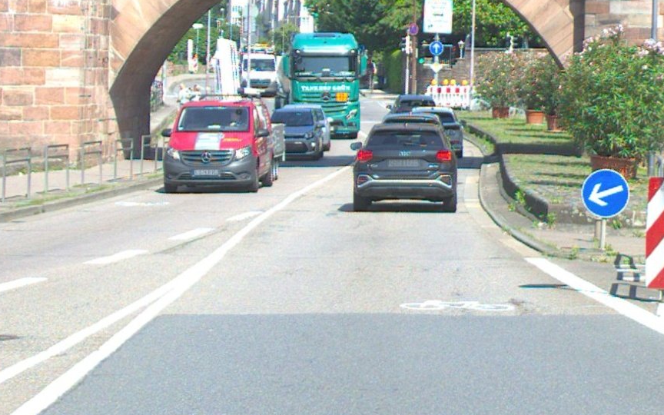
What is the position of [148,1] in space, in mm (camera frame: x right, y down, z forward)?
(-4543, -5092, 65500)

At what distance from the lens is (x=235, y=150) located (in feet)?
175

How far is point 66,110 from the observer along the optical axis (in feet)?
200

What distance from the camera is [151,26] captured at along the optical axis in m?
65.5

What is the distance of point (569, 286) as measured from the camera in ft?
84.6

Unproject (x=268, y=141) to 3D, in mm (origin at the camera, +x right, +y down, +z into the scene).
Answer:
(-1292, -1331, 53472)

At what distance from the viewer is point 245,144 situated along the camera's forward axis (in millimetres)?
53404

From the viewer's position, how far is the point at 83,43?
61.0m

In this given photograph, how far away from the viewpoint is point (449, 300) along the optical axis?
929 inches

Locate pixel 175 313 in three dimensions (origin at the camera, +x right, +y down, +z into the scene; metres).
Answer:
(-1.28, 0.86, 21.66)

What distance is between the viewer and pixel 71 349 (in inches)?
716

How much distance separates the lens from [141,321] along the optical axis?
20.8 meters
